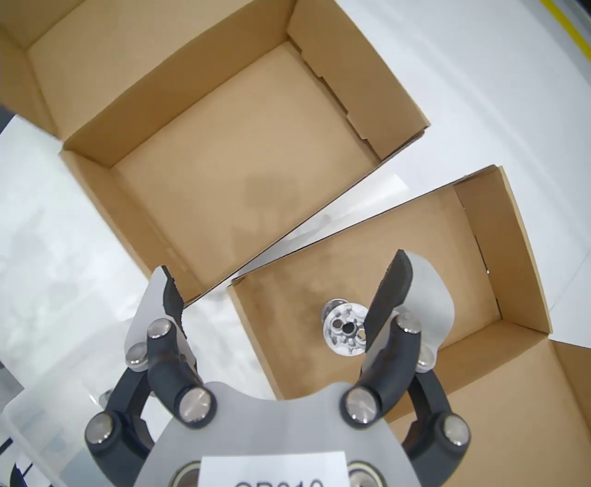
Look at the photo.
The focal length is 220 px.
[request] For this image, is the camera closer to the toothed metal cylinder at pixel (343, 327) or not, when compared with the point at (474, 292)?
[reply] Yes.
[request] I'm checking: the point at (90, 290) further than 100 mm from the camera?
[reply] Yes.
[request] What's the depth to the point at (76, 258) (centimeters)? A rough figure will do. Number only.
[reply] 29
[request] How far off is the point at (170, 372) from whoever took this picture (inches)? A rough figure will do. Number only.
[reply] 3
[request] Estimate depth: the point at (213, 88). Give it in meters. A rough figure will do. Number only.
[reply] 0.28
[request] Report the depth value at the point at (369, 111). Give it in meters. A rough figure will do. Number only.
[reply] 0.25
